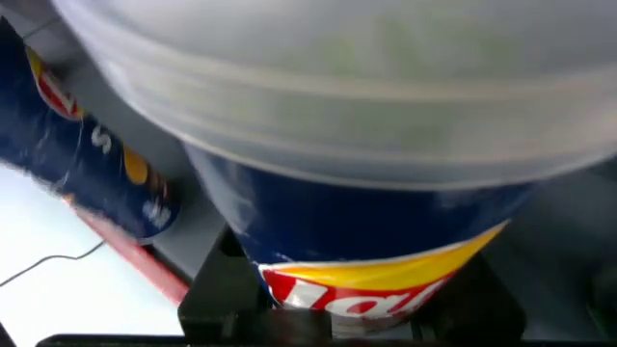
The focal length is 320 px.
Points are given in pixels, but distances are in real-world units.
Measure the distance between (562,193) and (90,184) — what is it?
0.393 meters

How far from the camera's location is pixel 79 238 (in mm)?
374

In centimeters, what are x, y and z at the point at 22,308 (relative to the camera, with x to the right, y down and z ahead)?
(-30.9, 14.9, 34.4)

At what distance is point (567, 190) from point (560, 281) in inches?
3.52

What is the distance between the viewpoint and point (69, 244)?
0.374 metres

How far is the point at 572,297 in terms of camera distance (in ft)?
0.816

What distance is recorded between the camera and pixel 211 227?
0.300 m

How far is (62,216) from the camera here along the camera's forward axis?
1.286ft

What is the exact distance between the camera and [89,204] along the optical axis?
22.6 centimetres

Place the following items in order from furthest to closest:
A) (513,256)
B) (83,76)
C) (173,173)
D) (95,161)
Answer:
(83,76)
(173,173)
(513,256)
(95,161)

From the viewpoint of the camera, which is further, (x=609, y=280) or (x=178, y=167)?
(x=178, y=167)

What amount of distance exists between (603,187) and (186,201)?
0.398 m

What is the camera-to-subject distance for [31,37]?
513 millimetres

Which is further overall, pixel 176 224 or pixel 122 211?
pixel 176 224

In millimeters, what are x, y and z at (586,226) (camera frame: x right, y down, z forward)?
(246, 47, 274)

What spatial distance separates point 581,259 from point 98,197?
384 mm

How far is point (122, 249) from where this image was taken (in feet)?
1.007

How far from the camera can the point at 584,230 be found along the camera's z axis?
27.3 centimetres

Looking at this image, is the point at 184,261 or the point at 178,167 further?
the point at 178,167

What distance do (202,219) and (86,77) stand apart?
1.012 feet

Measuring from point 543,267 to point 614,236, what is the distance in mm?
71

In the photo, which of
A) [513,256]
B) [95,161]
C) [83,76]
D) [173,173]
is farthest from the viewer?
[83,76]

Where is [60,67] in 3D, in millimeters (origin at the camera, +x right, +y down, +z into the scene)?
(-359, -153, 459)
